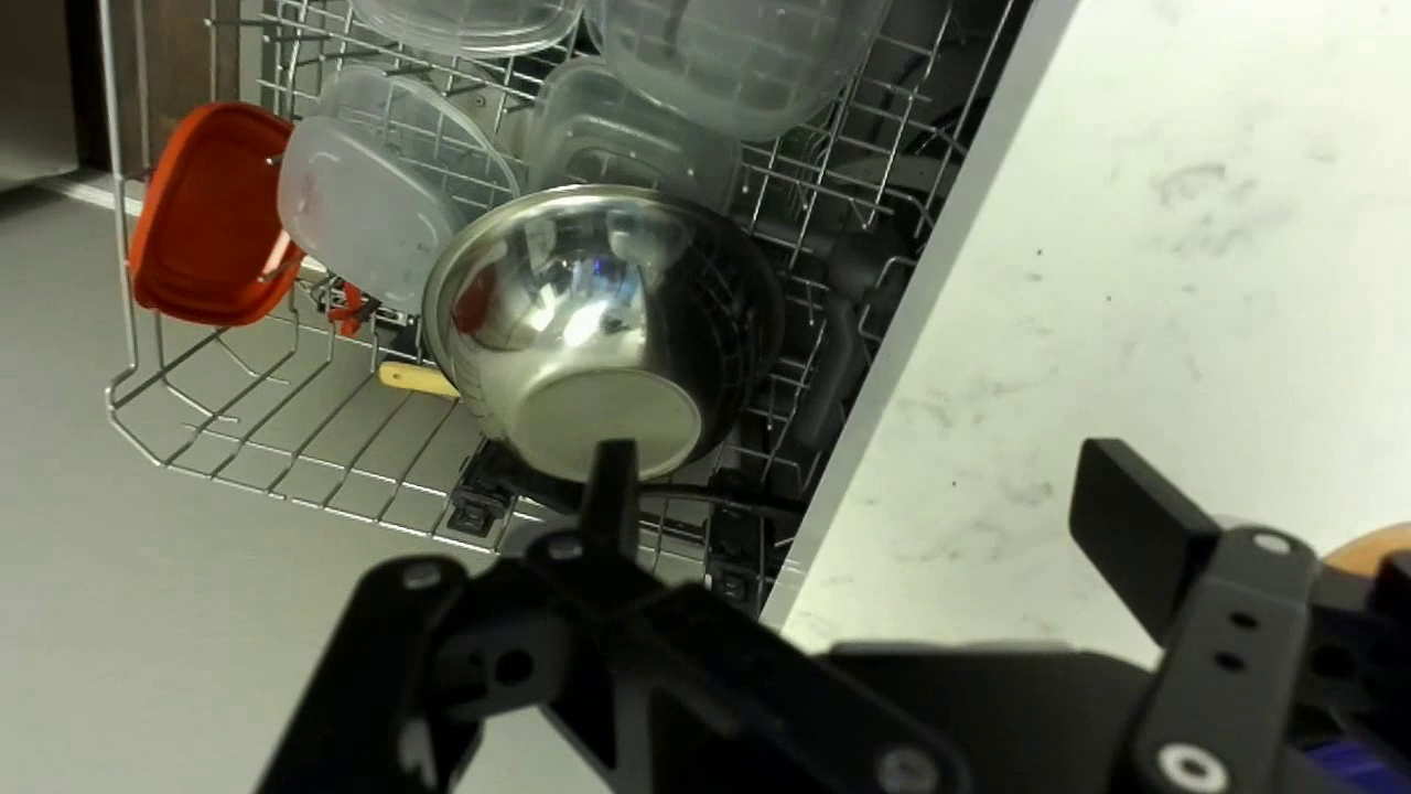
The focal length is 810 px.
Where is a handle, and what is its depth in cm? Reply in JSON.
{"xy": [404, 376], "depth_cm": 74.2}
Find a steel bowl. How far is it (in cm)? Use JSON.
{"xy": [604, 307], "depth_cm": 56.1}
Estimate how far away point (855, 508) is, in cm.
32.6
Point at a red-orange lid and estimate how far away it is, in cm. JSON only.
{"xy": [207, 224], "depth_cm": 59.5}
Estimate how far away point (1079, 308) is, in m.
0.283
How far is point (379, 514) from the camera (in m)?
0.613
